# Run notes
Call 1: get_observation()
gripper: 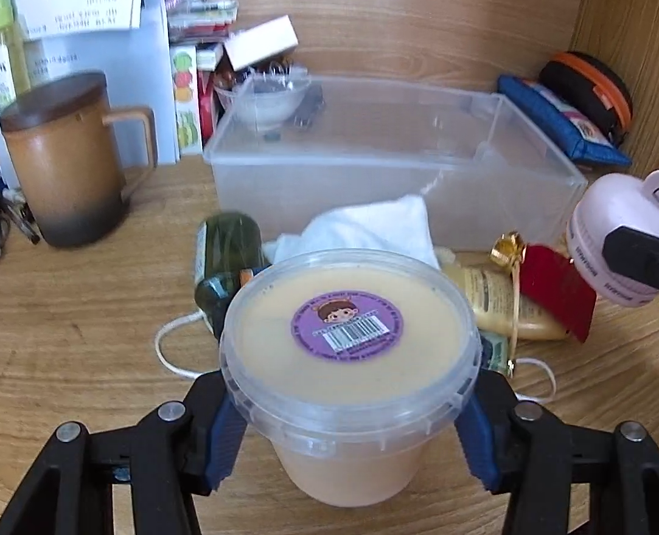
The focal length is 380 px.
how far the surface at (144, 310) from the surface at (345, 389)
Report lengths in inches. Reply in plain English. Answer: That's roughly 7.2 inches.
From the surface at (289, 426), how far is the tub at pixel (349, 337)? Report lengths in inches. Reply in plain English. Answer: 1.2 inches or so.
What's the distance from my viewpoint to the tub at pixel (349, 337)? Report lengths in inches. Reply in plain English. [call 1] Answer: That's 3.7 inches.
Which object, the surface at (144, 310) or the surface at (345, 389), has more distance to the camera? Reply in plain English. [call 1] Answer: The more distant is the surface at (144, 310).
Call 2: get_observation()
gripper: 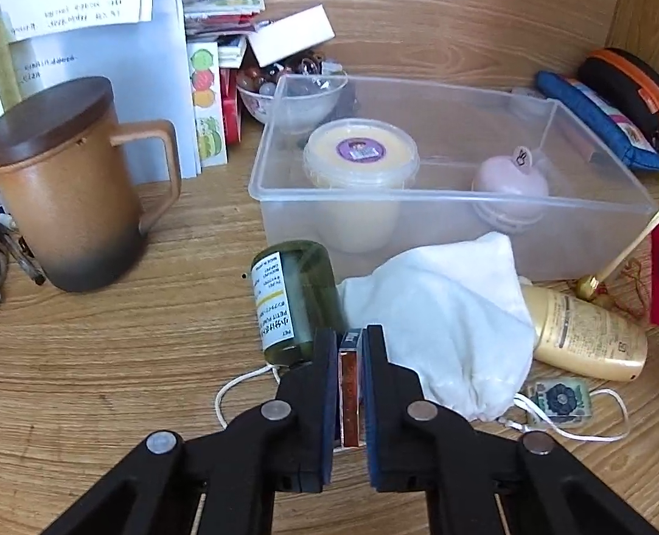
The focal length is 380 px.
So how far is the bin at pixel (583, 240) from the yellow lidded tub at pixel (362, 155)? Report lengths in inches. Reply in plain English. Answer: The distance is about 6.0 inches.
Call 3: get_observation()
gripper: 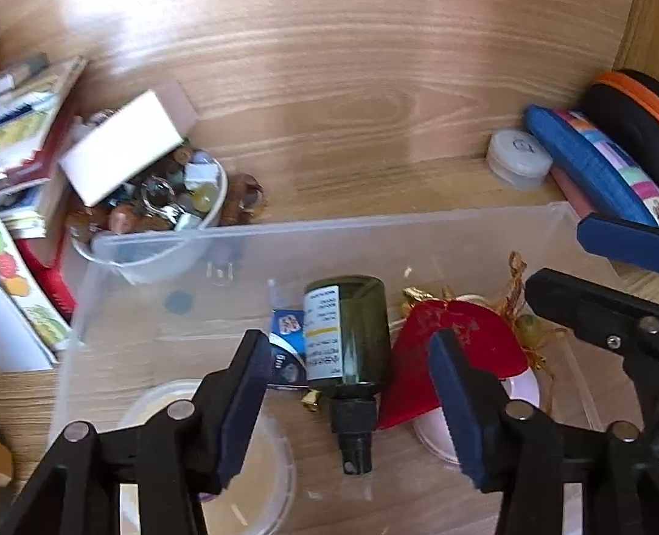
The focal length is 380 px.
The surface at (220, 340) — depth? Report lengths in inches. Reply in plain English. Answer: Roughly 8.4 inches from the viewpoint.
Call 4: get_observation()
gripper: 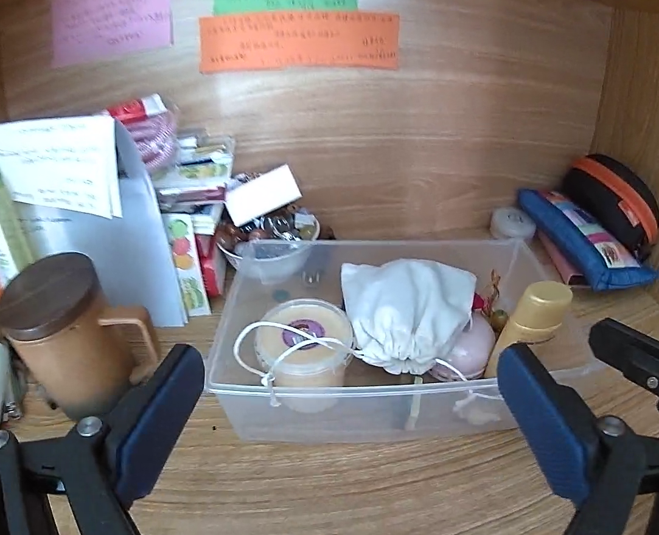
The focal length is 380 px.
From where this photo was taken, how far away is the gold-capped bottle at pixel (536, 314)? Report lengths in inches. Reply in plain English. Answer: Depth: 8.5 inches.
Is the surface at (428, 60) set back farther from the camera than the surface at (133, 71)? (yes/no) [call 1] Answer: Yes
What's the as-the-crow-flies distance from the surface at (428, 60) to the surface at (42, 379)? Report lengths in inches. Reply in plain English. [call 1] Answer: That's roughly 21.0 inches.
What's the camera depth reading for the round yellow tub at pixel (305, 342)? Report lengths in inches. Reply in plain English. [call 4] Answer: Estimated at 9.6 inches.
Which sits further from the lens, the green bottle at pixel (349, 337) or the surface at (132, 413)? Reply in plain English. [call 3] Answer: The green bottle at pixel (349, 337), it's more distant.
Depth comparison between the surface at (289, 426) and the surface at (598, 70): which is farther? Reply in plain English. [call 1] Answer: It would be the surface at (598, 70).
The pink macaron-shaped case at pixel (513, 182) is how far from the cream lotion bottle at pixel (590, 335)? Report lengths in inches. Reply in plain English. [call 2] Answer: Around 4.8 inches.
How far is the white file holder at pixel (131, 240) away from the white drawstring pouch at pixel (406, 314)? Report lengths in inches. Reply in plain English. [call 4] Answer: Estimated: 9.3 inches.
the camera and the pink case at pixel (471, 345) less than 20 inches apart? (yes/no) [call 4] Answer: Yes
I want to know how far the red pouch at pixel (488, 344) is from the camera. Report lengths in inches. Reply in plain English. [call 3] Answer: That's 5.8 inches.
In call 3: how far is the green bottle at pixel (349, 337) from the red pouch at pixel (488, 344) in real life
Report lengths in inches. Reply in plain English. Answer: Roughly 2.4 inches in a straight line.
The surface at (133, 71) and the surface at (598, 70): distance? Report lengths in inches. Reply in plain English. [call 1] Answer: Just about 21.1 inches.
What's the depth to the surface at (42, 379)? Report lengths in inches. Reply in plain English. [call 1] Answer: Its depth is about 6.7 inches.
